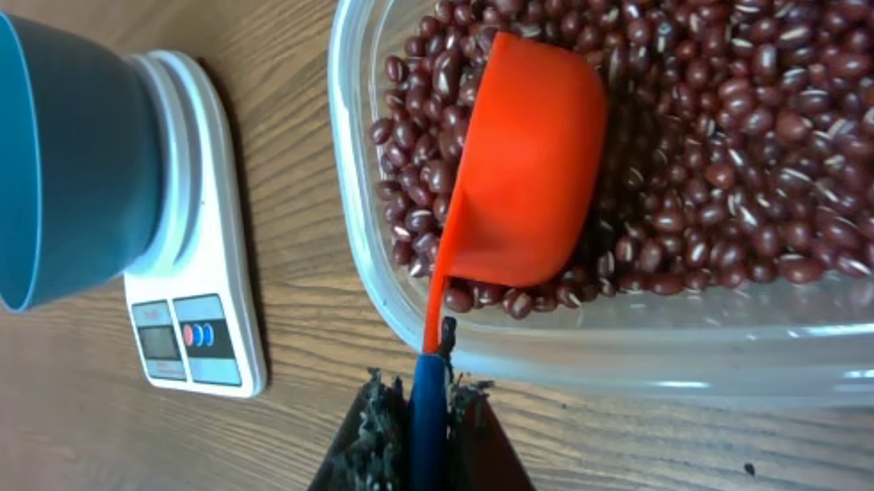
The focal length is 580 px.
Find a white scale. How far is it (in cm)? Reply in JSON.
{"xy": [189, 297], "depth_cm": 35.0}
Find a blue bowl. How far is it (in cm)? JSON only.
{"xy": [63, 120], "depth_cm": 27.2}
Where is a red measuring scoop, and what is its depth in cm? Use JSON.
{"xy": [538, 123], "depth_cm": 12.1}
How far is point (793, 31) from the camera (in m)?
0.128
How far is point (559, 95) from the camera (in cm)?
12.3
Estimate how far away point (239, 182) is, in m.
0.348
